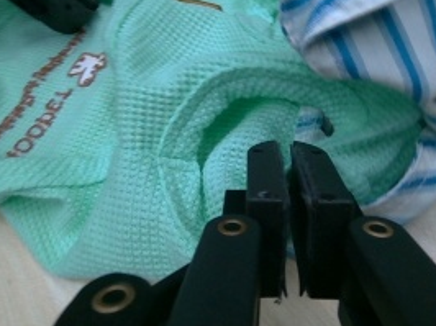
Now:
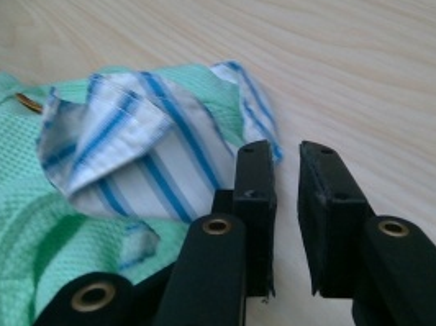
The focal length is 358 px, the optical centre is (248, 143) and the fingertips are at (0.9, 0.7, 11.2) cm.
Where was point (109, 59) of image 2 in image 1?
out of view
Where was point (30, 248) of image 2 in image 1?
[201, 128]
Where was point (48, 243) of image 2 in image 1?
[216, 127]
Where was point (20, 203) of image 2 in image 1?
[199, 78]
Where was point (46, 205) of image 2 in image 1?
[224, 84]
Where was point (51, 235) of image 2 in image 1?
[220, 118]
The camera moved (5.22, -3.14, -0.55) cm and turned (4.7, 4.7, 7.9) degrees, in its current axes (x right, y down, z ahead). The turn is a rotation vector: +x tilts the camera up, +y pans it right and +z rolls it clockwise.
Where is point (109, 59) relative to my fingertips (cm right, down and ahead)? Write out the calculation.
In image 1: out of view, so can't triangulate
Depth ≈ 22.4 cm
Right of the camera = (x − centre x) × depth ÷ focal length = (109 − 248) × 22.4 ÷ 358 = -8.7 cm
Down from the camera = (y − centre y) × depth ÷ focal length = (59 − 143) × 22.4 ÷ 358 = -5.3 cm
From the fingertips = (right, down, depth) − fingertips = (-8.7, -5.3, 22.4) − (0.9, 0.7, 11.2) = (-9.6, -6.0, 11.2) cm
Between the fingers? no
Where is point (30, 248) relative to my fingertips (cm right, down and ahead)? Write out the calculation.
In image 1: (201, 128)
Lens distortion: small
Without the rotation = (201, 128) rotated by (-4.7, -4.7, -7.9) degrees = (171, 166)
Shift in x = 171 − 30 = 141 px
Pixels from centre = 171 − 248 = -77 px
Depth = (focal length × move right − pixels from centre × move ahead) ÷ shift = (358 × 5.22 − (-77) × (-0.55)) ÷ 141 = (1868.76 − 42.35) ÷ 141 = 1826.41 ÷ 141 = 13.0 cm
Right of the camera = (x − centre x) × depth ÷ focal length = (30 − 248) × 13.0 ÷ 358 = -7.9 cm
Down from the camera = (y − centre y) × depth ÷ focal length = (248 − 143) × 13.0 ÷ 358 = 3.8 cm
From the fingertips = (right, down, depth) − fingertips = (-7.9, 3.8, 13.0) − (0.9, 0.7, 11.2) = (-8.8, 3.1, 1.8) cm
Between the fingers? no
